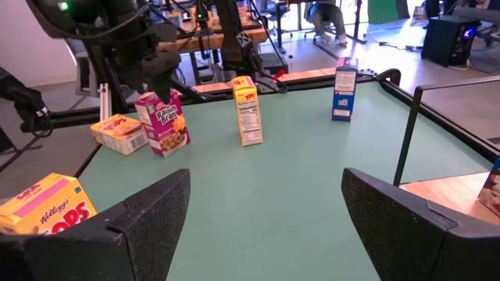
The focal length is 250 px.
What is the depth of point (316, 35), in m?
4.27
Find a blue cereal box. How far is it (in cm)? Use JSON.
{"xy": [488, 197], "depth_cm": 28.7}
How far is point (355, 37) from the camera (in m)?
3.96
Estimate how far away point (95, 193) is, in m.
0.46
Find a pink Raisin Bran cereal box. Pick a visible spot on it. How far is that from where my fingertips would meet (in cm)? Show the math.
Where the fingertips would meet: at (273, 183), depth ≈ 10.9 cm
Pink Raisin Bran cereal box: at (160, 115), depth ≈ 48.0 cm
Forward = object depth - fingertip depth = 48.0 - 10.9 = 37.1 cm
Right of the fingertips ≈ -17.7 cm
Down from the fingertips ≈ -6.5 cm
Straight-line distance = √(forward² + right² + down²) = √(37.1² + (-17.7)² + (-6.5)²) = 41.6 cm
